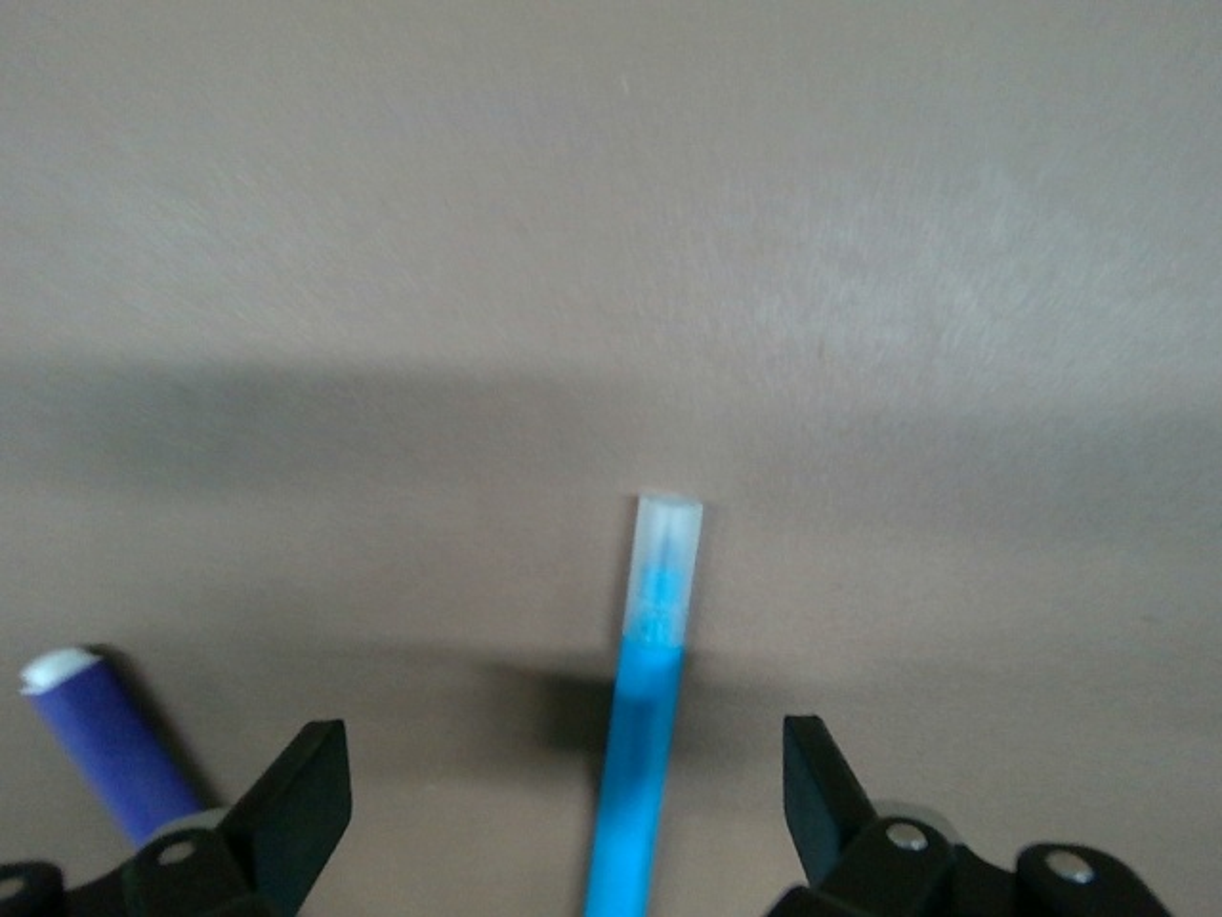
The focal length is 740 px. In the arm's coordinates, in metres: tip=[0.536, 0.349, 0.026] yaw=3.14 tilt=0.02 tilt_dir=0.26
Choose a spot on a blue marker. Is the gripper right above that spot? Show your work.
Blue marker: at (646, 738)
Spot straight below the gripper: (573, 683)
Offset right in the image ≈ 0.018 m
Offset up in the image ≈ -0.010 m
Image right, in the arm's axes = (cos(yaw), sin(yaw)) = (cos(3.14), sin(3.14)) = (-1.000, 0.002)
Image up, in the arm's axes = (-sin(yaw), cos(yaw)) = (-0.002, -1.000)
Move = offset right × image right + offset up × image up = 0.018 × (-1.000, 0.002) + (-0.010) × (-0.002, -1.000) = (-0.018, 0.010) m
Goal = tip + move = (0.536, 0.349) + (-0.018, 0.010) = (0.518, 0.359) m
Distance to move = √((-0.018)² + 0.010²) = 0.021 m
Lined up (within 0.02 m)? 0.021 ≥ 0.02, so no
